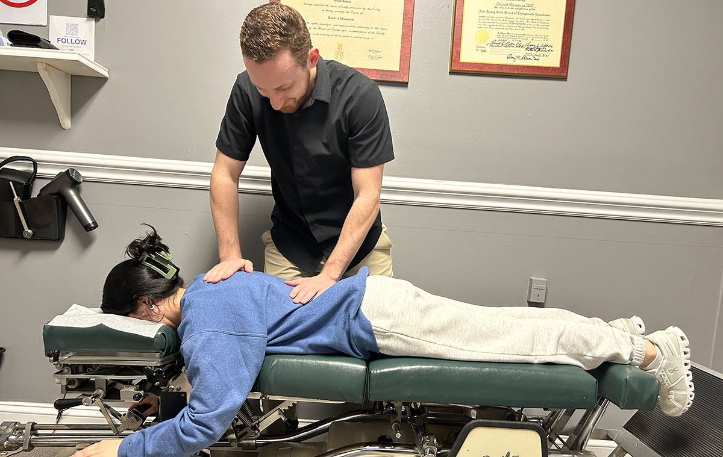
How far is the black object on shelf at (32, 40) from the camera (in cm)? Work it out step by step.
Edge pixels: (10, 41), (56, 47)
Physical size ≈ 14.5 cm
Size in pixels = √((56 − 10)² + (47 − 41)²) = 46 px
Focal length ≈ 490 px
Distance = focal length × physical size ÷ size in pixels = 490 × 14.5 ÷ 46 = 154.5 cm
